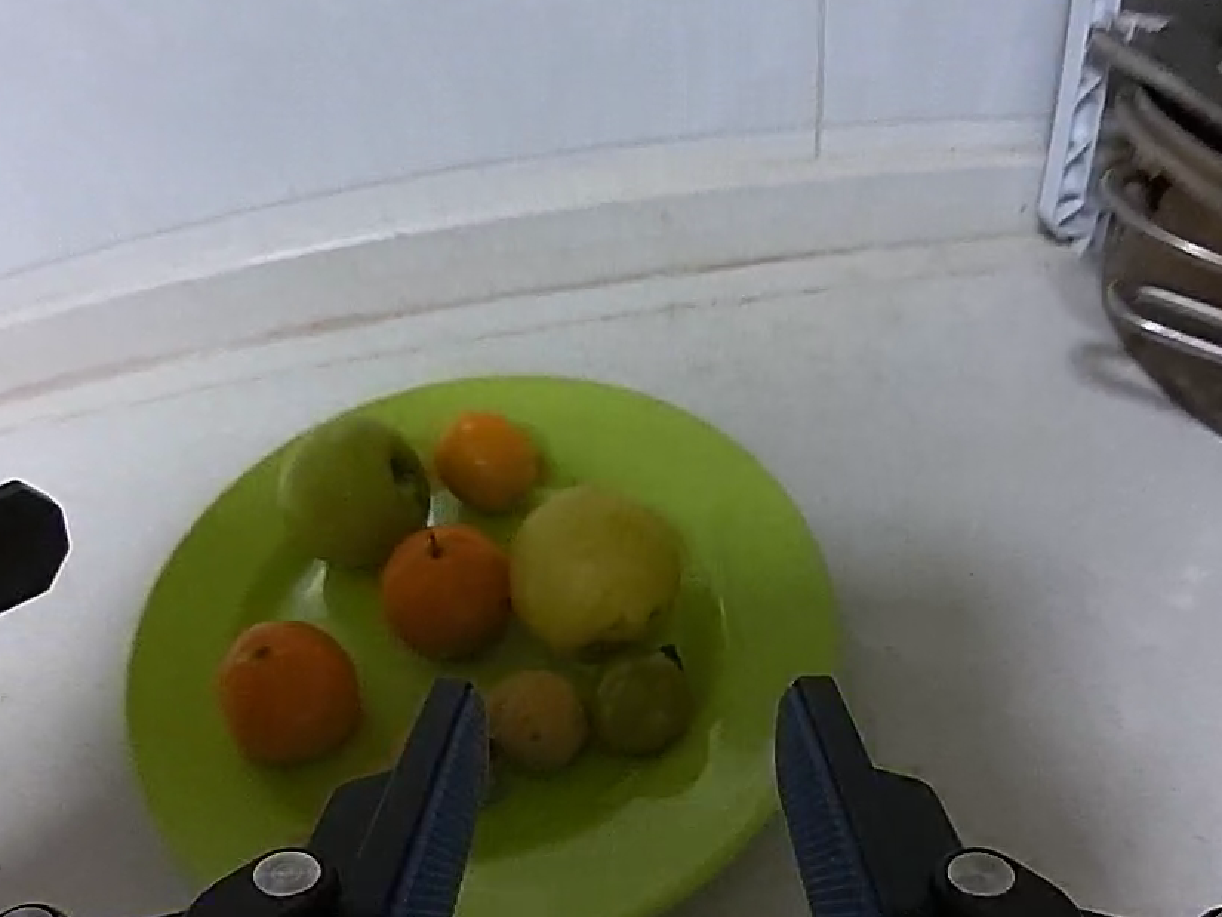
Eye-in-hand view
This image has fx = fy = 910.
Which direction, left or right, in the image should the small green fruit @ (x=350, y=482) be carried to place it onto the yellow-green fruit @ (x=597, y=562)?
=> right
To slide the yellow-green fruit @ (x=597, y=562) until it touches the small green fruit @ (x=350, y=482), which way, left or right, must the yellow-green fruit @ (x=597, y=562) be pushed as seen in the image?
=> left
